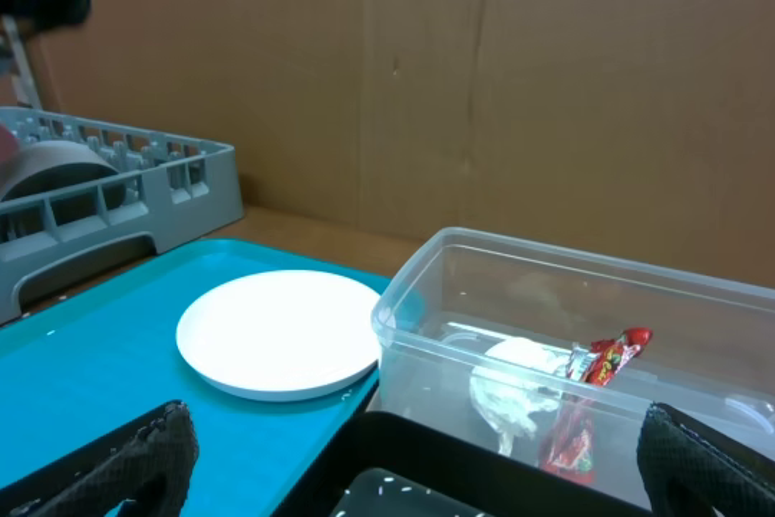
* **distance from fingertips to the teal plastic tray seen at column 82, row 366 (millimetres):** 389
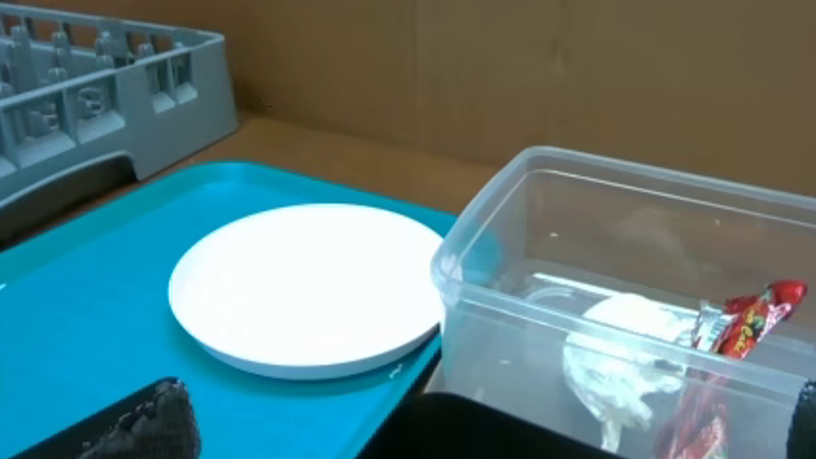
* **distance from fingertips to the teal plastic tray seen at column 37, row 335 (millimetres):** 390
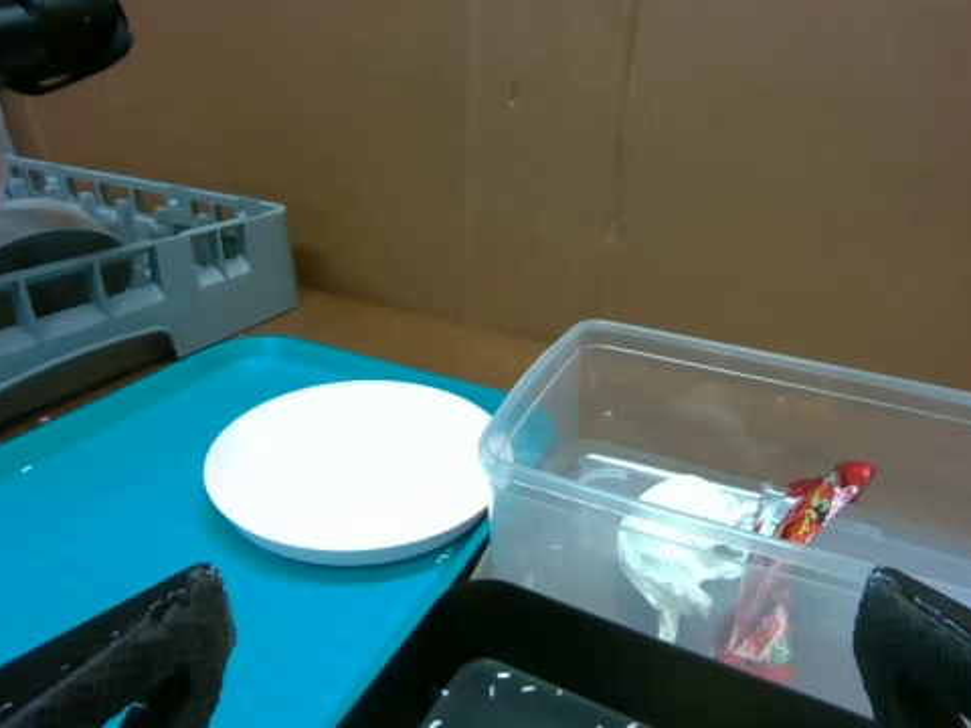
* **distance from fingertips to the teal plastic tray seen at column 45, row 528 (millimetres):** 386
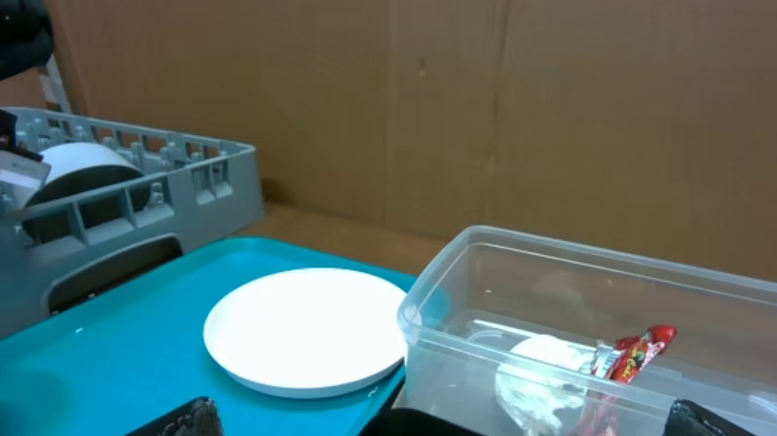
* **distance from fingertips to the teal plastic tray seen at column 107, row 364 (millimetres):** 391
